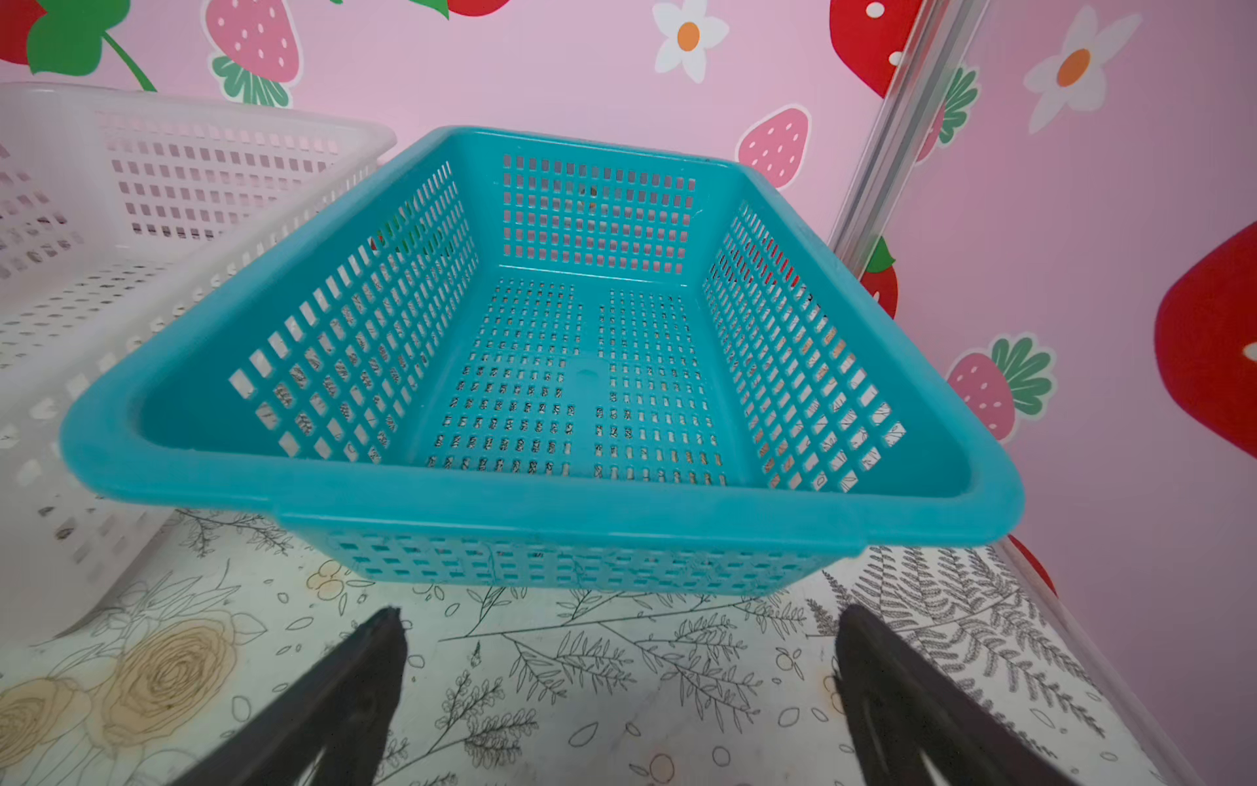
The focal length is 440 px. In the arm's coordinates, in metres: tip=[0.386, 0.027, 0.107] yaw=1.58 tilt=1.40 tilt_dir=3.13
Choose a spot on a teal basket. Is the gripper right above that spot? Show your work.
Teal basket: at (556, 369)
Going straight down, the gripper lands at: (583, 776)
Error right in the image ≈ -0.031 m
Error up in the image ≈ 0.205 m
Image right, in the arm's axes = (cos(yaw), sin(yaw)) = (cos(1.58), sin(1.58)) = (-0.009, 1.000)
Image up, in the arm's axes = (-sin(yaw), cos(yaw)) = (-1.000, -0.009)
Move = error right × image right + error up × image up = -0.031 × (-0.009, 1.000) + 0.205 × (-1.000, -0.009) = (-0.205, -0.033) m
Goal = tip + move = (0.386, 0.027) + (-0.205, -0.033) = (0.181, -0.006) m
Length of the move = √((-0.205)² + (-0.033)²) = 0.208 m
Lined up (within 0.02 m)? 0.208 ≥ 0.02, so no
